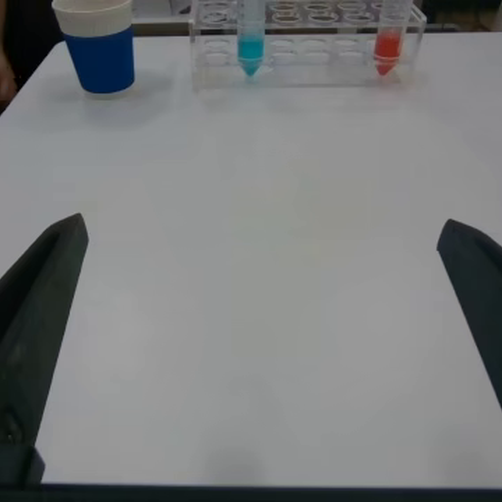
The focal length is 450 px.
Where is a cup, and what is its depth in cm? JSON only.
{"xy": [106, 57], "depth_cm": 44.9}
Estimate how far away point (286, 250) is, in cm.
31.6
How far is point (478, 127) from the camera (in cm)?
43.2
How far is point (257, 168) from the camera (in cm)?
38.7
